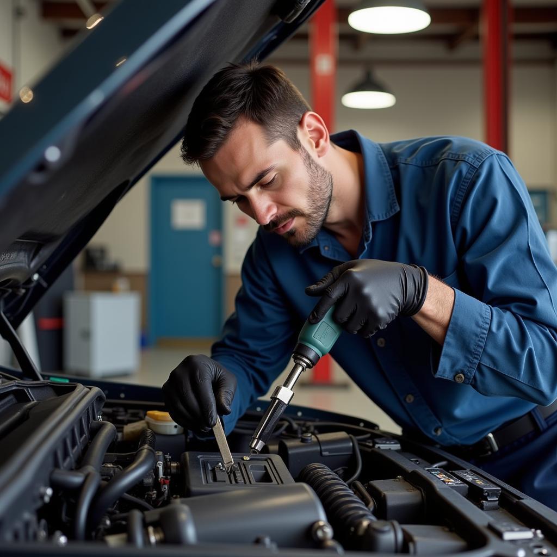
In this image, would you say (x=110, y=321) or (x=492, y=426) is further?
(x=110, y=321)

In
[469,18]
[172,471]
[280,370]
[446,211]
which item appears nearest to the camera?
[172,471]

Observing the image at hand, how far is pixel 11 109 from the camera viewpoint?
1.83ft

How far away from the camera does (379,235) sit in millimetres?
1282

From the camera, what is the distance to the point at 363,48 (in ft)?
27.3

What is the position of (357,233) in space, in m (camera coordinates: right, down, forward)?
(0.17, -0.10, 1.38)

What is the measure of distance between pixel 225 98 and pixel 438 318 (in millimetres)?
519

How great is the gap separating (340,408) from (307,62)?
5453 mm

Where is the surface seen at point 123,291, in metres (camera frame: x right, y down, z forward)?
(-1.71, 0.15, 7.02)

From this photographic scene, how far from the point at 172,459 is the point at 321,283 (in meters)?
0.42

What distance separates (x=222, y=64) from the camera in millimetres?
1243

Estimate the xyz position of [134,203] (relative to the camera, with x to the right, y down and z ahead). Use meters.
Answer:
(-1.88, -0.97, 8.27)

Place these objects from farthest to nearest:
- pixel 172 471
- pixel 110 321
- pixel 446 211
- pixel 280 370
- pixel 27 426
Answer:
pixel 110 321 > pixel 280 370 > pixel 446 211 > pixel 172 471 > pixel 27 426

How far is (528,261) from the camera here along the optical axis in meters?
1.02

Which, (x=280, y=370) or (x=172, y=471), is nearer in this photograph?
(x=172, y=471)

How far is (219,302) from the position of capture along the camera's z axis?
27.3ft

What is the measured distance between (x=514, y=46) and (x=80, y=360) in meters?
6.78

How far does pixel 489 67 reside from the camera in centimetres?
525

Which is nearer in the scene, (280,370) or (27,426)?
(27,426)

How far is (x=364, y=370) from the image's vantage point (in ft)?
4.27

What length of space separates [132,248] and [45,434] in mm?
7821

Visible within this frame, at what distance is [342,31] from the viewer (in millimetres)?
7910

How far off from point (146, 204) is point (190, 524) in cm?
793
